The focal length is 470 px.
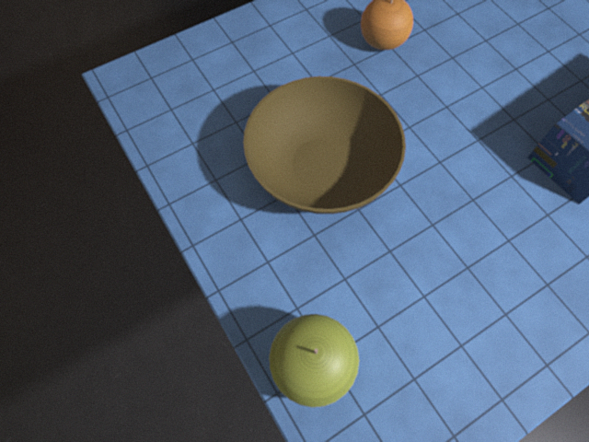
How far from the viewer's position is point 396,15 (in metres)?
0.541

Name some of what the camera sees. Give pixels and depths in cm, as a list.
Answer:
- bowl (324, 145): 52.6 cm

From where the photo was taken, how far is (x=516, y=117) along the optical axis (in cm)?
54.7

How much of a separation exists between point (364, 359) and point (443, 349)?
75mm

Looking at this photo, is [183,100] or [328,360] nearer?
[328,360]

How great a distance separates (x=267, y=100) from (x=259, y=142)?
4.5cm

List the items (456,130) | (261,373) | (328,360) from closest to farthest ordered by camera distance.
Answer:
(328,360), (261,373), (456,130)

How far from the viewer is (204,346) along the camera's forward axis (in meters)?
1.158

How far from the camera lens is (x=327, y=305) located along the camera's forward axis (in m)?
0.453

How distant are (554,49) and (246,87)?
1.301 feet

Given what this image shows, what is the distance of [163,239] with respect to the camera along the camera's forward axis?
50.34 inches

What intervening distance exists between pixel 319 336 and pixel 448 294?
158 millimetres

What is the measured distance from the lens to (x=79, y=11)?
64.66 inches

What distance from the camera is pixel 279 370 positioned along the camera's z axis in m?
0.373

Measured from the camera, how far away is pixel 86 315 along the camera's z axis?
1192 mm

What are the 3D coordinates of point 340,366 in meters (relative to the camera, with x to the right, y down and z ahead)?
(0.037, 0.115, 0.366)

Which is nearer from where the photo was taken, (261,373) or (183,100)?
(261,373)

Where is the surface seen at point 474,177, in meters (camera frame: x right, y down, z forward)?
(0.199, -0.048, 0.513)
